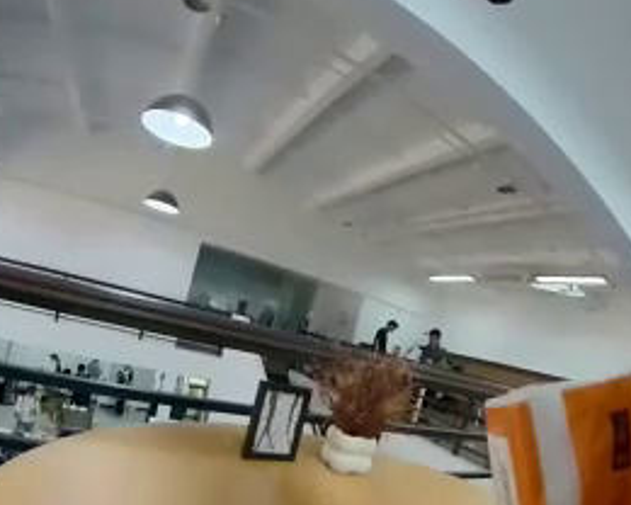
* **range the surface at (248, 78) to the surface at (132, 236):** 3.11m
* **the surface at (69, 178) camera range:** 5.17m
* **distance camera to the surface at (132, 236):** 5.61m
* **the surface at (605, 139) observed depth:** 1.83m
* **est. distance the surface at (307, 20) to the surface at (481, 455):** 4.55m
* **the surface at (166, 256) ↔ the surface at (69, 178) distance:** 1.95m
* **the surface at (481, 455) distance to camera:** 3.34m
